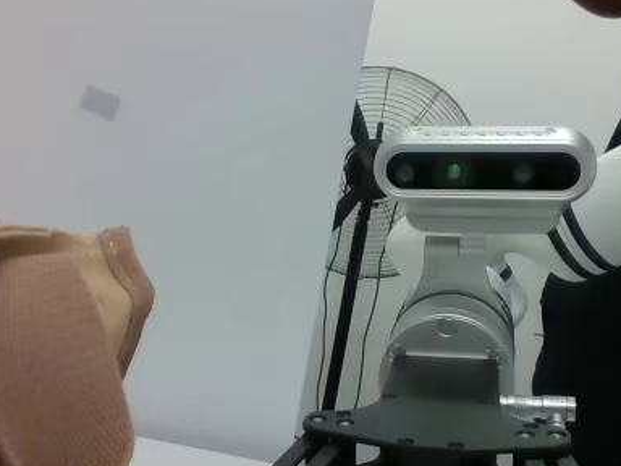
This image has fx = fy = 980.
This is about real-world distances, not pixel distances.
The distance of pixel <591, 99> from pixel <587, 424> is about 55.5 inches.
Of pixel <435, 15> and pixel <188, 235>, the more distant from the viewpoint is pixel <435, 15>.
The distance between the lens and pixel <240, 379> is 32.0 inches.
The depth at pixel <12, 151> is 31.4 inches.
